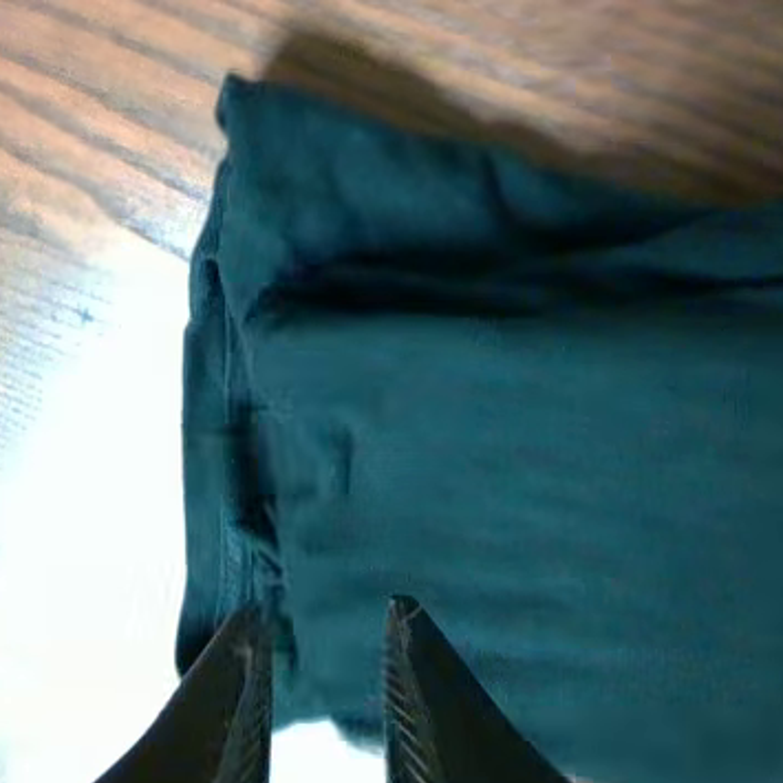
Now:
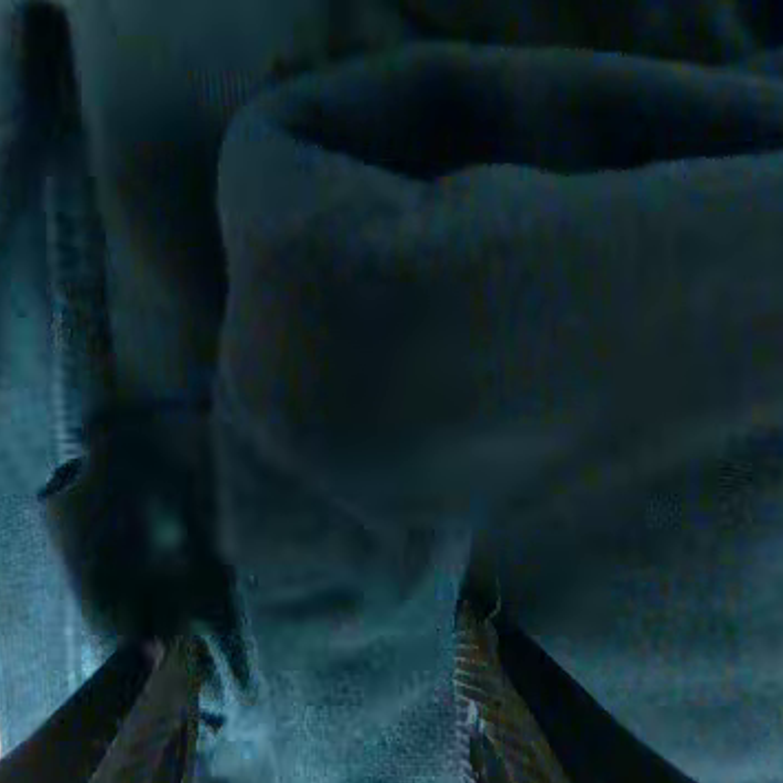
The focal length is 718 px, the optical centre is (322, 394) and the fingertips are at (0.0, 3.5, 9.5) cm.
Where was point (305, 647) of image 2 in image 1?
[296, 522]
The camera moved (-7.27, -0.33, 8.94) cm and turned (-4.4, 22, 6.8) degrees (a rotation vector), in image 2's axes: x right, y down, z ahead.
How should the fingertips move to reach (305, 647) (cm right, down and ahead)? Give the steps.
Same point in image 1: (296, 522)
Lens distortion: small
Corrected for the turn = (296, 522) rotated by (4.4, -22, -6.8) degrees = (18, 494)
Disparity in x = 18 - 305 = -287 px
Pixels from centre = 18 - 322 = -304 px
Depth = (focal length * move right - pixels from centre * move ahead) / disparity = (718 * (-7.27) - (-304) * 8.94) / (-287) = (-5219.86 - (-2717.76)) / (-287) = -2502.1 / (-287) = 8.7 cm
Right of the camera = (x - centre x) * depth / focal length = (305 - 322) * 8.7 / 718 = -0.2 cm
Down from the camera = (y - centre y) * depth / focal length = (647 - 394) * 8.7 / 718 = 3.1 cm
Offset = (right, down, depth) - fingertips = (-0.2, 3.1, 8.7) - (0.0, 3.5, 9.5) = (-0.2, -0.4, -0.8) cm
Between the fingers? yes
